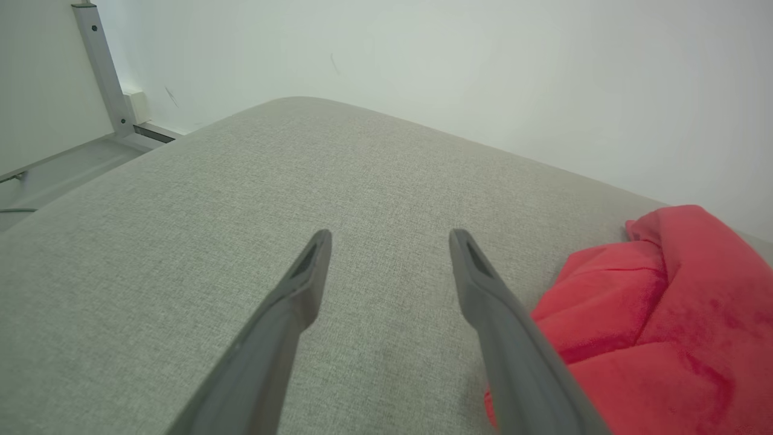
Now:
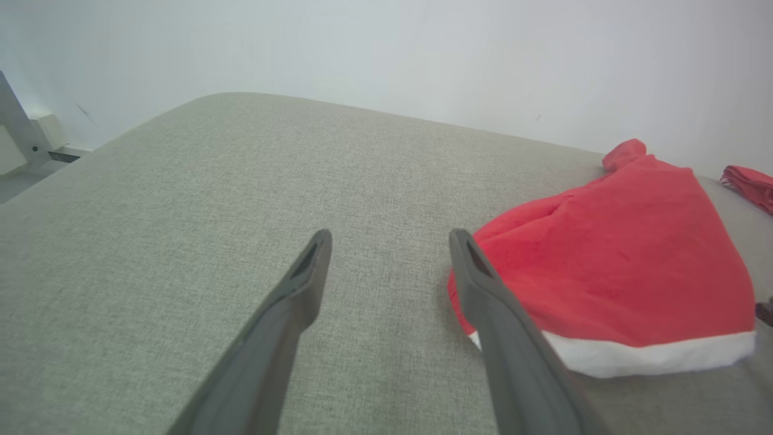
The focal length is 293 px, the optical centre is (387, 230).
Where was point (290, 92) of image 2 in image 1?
[358, 101]
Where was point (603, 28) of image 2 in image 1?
[683, 77]
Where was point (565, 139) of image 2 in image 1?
[626, 182]
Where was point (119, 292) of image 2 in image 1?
[213, 270]
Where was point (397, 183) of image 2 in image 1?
[463, 207]
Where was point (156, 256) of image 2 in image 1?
[245, 243]
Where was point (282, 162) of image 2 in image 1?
[357, 172]
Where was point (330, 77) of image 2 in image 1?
[398, 91]
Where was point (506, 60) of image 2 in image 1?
[577, 96]
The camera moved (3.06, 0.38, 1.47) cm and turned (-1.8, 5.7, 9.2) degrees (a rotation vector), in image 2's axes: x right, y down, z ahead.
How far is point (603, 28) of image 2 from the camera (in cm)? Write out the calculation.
Match in image 1: (683, 77)
Lens distortion: too large to triangulate
Estimated depth ≈ 50.9 cm
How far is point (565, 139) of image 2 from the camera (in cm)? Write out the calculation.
Match in image 1: (626, 182)
Lens distortion: too large to triangulate
Estimated depth ≈ 63.4 cm
